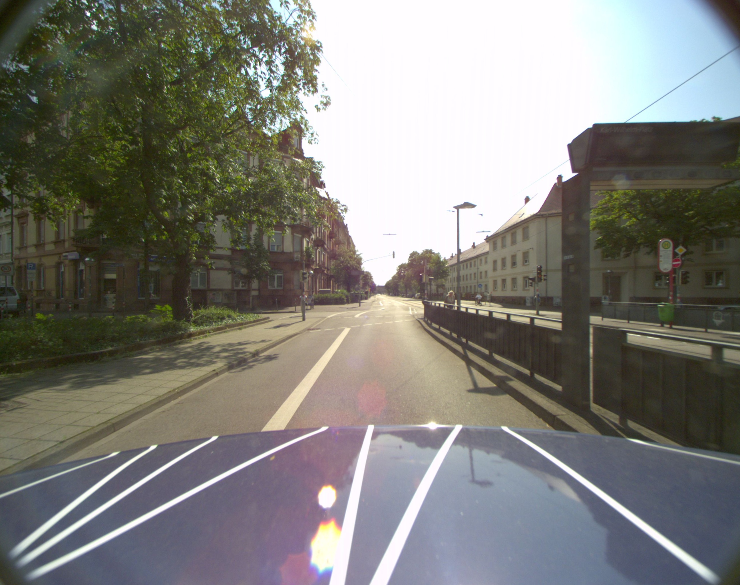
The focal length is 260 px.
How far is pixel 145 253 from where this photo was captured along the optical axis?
1677 cm

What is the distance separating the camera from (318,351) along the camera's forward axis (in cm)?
774

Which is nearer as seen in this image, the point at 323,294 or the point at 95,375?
the point at 95,375

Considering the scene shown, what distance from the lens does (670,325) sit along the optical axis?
415 inches

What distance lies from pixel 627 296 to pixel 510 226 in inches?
553

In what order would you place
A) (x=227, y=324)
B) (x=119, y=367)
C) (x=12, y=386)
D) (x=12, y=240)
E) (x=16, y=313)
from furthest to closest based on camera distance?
(x=12, y=240) → (x=16, y=313) → (x=227, y=324) → (x=119, y=367) → (x=12, y=386)

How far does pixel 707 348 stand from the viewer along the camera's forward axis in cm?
738

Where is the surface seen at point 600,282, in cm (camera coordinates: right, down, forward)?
(2393, -133, 2711)

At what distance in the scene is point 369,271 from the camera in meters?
43.8

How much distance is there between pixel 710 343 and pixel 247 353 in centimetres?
1358

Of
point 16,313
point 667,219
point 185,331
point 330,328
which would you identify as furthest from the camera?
point 667,219

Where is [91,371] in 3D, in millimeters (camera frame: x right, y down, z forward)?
(-5538, 1509, 5138)

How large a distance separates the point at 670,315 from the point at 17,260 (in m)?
45.5

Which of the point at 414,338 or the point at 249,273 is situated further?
the point at 249,273

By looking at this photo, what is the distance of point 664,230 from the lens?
20.1 metres

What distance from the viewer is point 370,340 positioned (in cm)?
900

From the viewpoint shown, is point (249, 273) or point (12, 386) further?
point (249, 273)

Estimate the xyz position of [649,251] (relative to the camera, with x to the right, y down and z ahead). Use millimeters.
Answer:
(24300, -3856, 22674)

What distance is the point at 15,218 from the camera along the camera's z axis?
75.6 ft

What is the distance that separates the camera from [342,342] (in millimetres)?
9100

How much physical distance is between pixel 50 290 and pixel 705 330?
1577 inches

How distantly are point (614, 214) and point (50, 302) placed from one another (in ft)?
154

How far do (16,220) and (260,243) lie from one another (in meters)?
23.5
